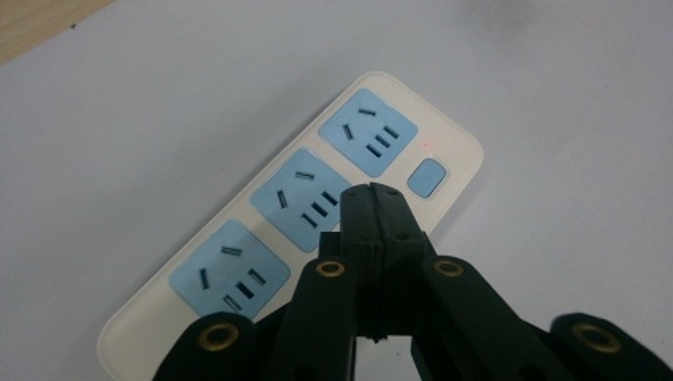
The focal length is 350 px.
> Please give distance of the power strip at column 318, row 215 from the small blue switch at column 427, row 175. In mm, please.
~50 millimetres.
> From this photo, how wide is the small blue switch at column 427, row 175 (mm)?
~12 millimetres.
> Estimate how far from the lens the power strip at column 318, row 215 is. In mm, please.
~139 millimetres.
